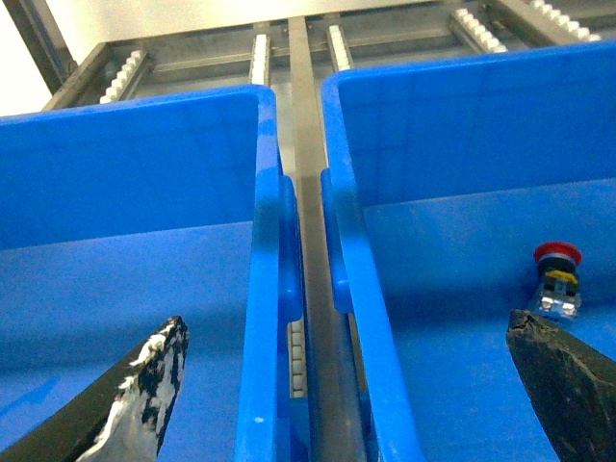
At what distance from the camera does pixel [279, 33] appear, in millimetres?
The distance from the camera to pixel [279, 33] is 865 millimetres.

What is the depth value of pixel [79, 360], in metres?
Measured from the camera, pixel [79, 360] is 0.358 metres away.

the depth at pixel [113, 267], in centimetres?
Seen from the camera, pixel [113, 267] lies at a depth of 42.1 centimetres.

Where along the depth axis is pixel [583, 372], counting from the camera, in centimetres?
In this image, the depth of pixel [583, 372] is roughly 7.9 centimetres.

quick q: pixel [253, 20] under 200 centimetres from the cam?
yes

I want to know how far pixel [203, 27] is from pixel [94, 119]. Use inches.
The 3D distance between pixel [203, 27] and pixel [94, 119] comes to 25.7 inches.

